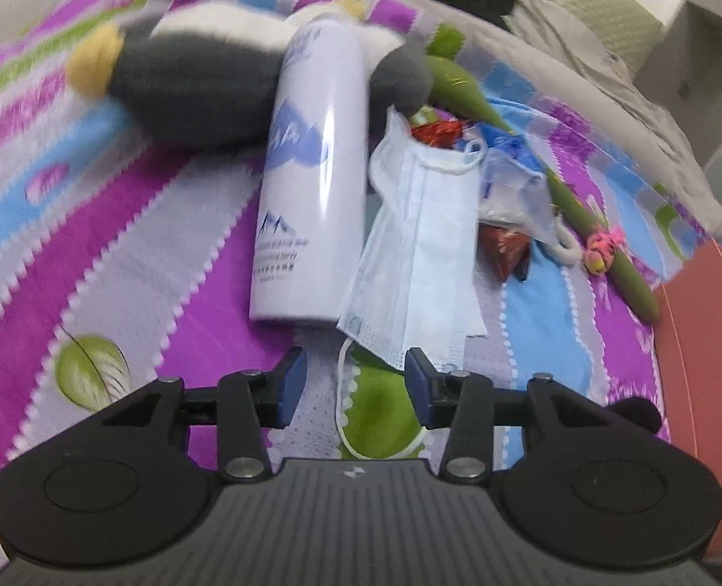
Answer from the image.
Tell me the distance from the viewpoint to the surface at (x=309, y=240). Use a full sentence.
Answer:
The distance from the camera to the surface at (x=309, y=240) is 17.7 cm.
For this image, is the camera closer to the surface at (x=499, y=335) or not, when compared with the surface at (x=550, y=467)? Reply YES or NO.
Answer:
NO
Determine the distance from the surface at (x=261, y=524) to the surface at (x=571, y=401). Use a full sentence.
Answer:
The distance of the surface at (x=261, y=524) from the surface at (x=571, y=401) is about 7.7 cm.
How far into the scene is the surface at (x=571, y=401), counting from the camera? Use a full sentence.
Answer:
From the viewpoint of this photo, the surface at (x=571, y=401) is 8.2 cm away.
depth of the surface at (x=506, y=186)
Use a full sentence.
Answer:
In this image, the depth of the surface at (x=506, y=186) is roughly 26.7 cm.
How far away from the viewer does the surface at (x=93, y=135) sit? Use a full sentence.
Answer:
The surface at (x=93, y=135) appears at a camera distance of 23.6 cm.
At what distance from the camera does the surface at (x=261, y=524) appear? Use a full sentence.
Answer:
The distance between the camera and the surface at (x=261, y=524) comes out to 4.6 cm.
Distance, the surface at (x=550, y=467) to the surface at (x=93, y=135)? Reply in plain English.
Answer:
Straight-line distance, the surface at (x=550, y=467) to the surface at (x=93, y=135): 35.3 cm.
